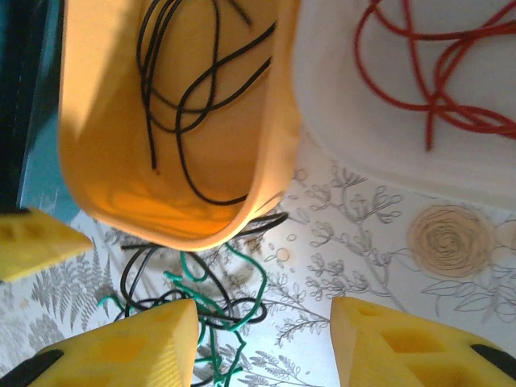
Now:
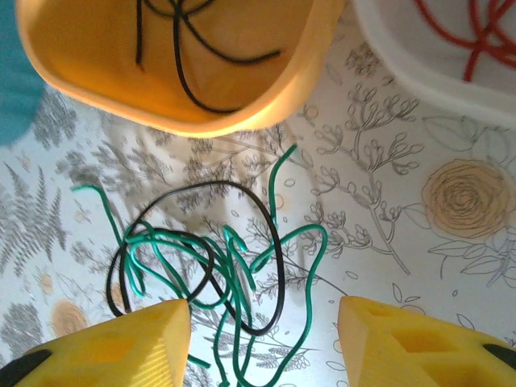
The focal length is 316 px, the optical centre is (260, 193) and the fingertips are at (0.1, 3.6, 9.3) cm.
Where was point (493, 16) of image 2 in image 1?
[440, 84]
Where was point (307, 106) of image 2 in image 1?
[297, 170]
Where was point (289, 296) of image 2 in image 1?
[305, 339]
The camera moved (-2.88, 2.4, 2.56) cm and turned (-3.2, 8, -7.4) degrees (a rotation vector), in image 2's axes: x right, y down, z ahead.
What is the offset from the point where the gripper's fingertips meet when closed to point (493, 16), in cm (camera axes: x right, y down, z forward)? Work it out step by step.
Same point in image 1: (440, 84)
Lens distortion: small
Without the rotation = (440, 84) rotated by (3.2, -8, 7.4) degrees = (401, 93)
Disparity in x = 401 - 493 = -92 px
Pixels from centre = 401 - 260 = 141 px
Depth = (focal length * move right - pixels from centre * move ahead) / disparity = (316 * (-2.88) - 141 * 2.56) / (-92) = (-910.08 - 360.96) / (-92) = -1271.04 / (-92) = 13.8 cm
Right of the camera = (x - centre x) * depth / focal length = (493 - 260) * 13.8 / 316 = 10.2 cm
Down from the camera = (y - centre y) * depth / focal length = (16 - 193) * 13.8 / 316 = -7.7 cm
Offset = (right, down, depth) - fingertips = (10.2, -7.7, 13.8) - (0.1, 3.6, 9.3) = (10.1, -11.3, 4.5) cm
Is that point where the fingertips would close? no
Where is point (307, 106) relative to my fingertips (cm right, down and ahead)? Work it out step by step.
Same point in image 1: (297, 170)
Lens distortion: small
Without the rotation = (297, 170) rotated by (3.2, -8, 7.4) degrees = (257, 155)
Disparity in x = 257 - 307 = -50 px
Pixels from centre = 257 - 260 = -3 px
Depth = (focal length * move right - pixels from centre * move ahead) / disparity = (316 * (-2.88) - (-3) * 2.56) / (-50) = (-910.08 - (-7.68)) / (-50) = -902.4 / (-50) = 18.0 cm
Right of the camera = (x - centre x) * depth / focal length = (307 - 260) * 18.0 / 316 = 2.7 cm
Down from the camera = (y - centre y) * depth / focal length = (106 - 193) * 18.0 / 316 = -5.0 cm
Offset = (right, down, depth) - fingertips = (2.7, -5.0, 18.0) - (0.1, 3.6, 9.3) = (2.6, -8.6, 8.7) cm
Is that point where the fingertips would close? no
